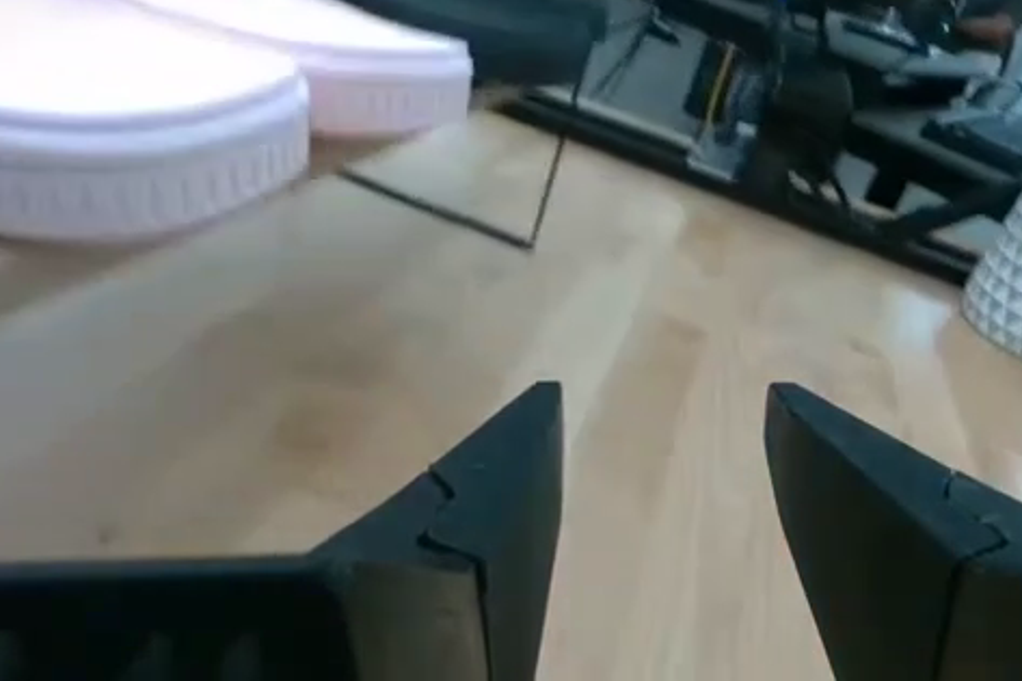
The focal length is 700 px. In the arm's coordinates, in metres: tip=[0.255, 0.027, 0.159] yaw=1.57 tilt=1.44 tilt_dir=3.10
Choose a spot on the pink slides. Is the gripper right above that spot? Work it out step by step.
Pink slides: pixel (106, 111)
Going straight down, the gripper lands: below the image
Error right in the image ≈ -0.109 m
Error up in the image ≈ 0.038 m
Image right, in the arm's axes = (cos(yaw), sin(yaw)) = (cos(1.57), sin(1.57)) = (0.001, 1.000)
Image up, in the arm's axes = (-sin(yaw), cos(yaw)) = (-1.000, 0.001)
Move = error right × image right + error up × image up = -0.109 × (0.001, 1.000) + 0.038 × (-1.000, 0.001) = (-0.038, -0.109) m
Goal = tip + move = (0.255, 0.027) + (-0.038, -0.109) = (0.217, -0.082) m
Distance to move = √((-0.038)² + (-0.109)²) = 0.115 m
Lined up (within 0.02 m)? 0.115 ≥ 0.02, so no
